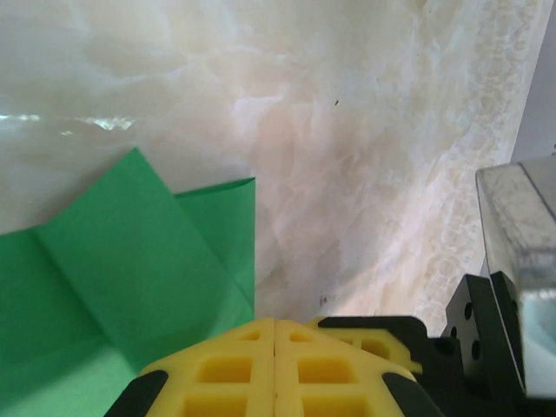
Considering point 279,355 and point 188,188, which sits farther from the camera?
point 188,188

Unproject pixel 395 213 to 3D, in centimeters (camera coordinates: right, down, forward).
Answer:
(7.6, 0.1, 21.0)

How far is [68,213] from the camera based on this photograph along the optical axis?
7.2 centimetres

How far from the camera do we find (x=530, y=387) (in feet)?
0.286

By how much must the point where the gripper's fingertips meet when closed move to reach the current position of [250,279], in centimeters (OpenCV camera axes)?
(-0.9, -1.0, 2.8)

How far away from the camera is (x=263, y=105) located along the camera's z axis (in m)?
0.108

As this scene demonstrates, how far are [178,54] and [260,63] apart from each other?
0.092ft

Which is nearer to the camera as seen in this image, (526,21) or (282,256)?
(282,256)

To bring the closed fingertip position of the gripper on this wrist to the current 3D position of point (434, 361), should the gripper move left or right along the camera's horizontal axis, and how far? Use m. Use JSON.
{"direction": "right", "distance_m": 0.045}

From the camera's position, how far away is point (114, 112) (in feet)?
0.248

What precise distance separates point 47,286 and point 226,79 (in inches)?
2.66

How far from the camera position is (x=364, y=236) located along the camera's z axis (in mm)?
186

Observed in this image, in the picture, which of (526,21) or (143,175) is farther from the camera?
(526,21)

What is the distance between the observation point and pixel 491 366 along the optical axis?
9.0cm

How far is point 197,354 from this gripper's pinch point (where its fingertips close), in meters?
0.028

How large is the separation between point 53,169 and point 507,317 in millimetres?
125

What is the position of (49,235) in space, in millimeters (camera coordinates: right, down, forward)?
(-47, 5, 71)

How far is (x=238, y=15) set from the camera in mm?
92

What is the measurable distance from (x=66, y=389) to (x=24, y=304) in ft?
0.087

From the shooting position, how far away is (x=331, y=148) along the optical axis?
0.464 feet

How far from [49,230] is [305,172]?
88 millimetres

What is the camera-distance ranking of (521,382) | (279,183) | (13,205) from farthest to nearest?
(279,183) → (521,382) → (13,205)

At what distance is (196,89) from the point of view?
3.50 inches

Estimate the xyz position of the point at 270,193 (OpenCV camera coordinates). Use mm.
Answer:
(-1, -6, 121)

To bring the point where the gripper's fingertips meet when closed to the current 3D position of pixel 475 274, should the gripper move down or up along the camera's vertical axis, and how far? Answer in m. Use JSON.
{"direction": "down", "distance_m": 0.057}

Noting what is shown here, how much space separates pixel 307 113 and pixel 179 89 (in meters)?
0.054

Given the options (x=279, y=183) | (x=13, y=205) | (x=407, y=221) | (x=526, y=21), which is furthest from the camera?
(x=526, y=21)
